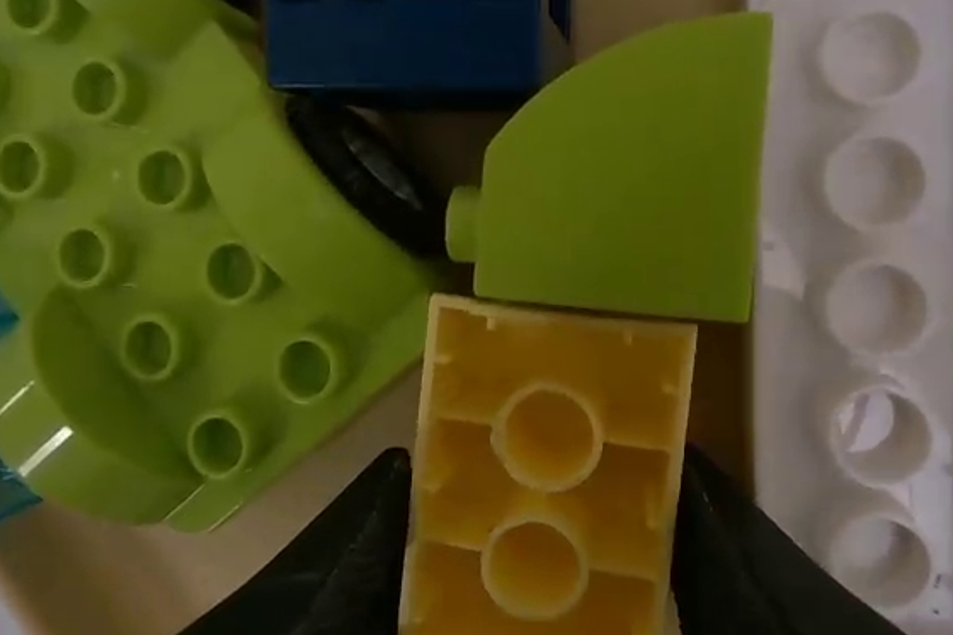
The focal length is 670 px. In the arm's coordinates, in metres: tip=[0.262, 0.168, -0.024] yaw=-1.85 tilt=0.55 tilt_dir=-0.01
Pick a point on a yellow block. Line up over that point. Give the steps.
Yellow block: at (557, 336)
Going straight down, the gripper lands at: (538, 484)
Offset right in the picture ≈ 0.005 m
Offset up in the picture ≈ 0.022 m
Picture right, in the arm's axes = (cos(yaw), sin(yaw)) = (cos(-1.85), sin(-1.85)) = (-0.276, -0.961)
Picture up, in the arm's axes = (-sin(yaw), cos(yaw)) = (0.961, -0.276)
Move = offset right · picture right + offset up · picture up = 0.005 · (-0.276, -0.961) + 0.022 · (0.961, -0.276) = (0.020, -0.011) m
New position = tip + move = (0.262, 0.168) + (0.020, -0.011) = (0.282, 0.157) m
Length of the move = √(0.020² + (-0.011)²) = 0.023 m
Lined up to begin with (within 0.02 m)? 0.023 ≥ 0.02, so no
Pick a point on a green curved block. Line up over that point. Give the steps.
Green curved block: at (632, 194)
Going straight down, the gripper lands at: (538, 484)
Offset right in the picture ≈ 0.014 m
Offset up in the picture ≈ 0.038 m
Picture right, in the arm's axes = (cos(yaw), sin(yaw)) = (cos(-1.85), sin(-1.85)) = (-0.276, -0.961)
Picture up, in the arm's axes = (-sin(yaw), cos(yaw)) = (0.961, -0.276)
Move = offset right · picture right + offset up · picture up = 0.014 · (-0.276, -0.961) + 0.038 · (0.961, -0.276) = (0.033, -0.024) m
New position = tip + move = (0.262, 0.168) + (0.033, -0.024) = (0.295, 0.144) m
Length of the move = √(0.033² + (-0.024)²) = 0.041 m
Lined up to begin with (within 0.02 m)? 0.041 ≥ 0.02, so no
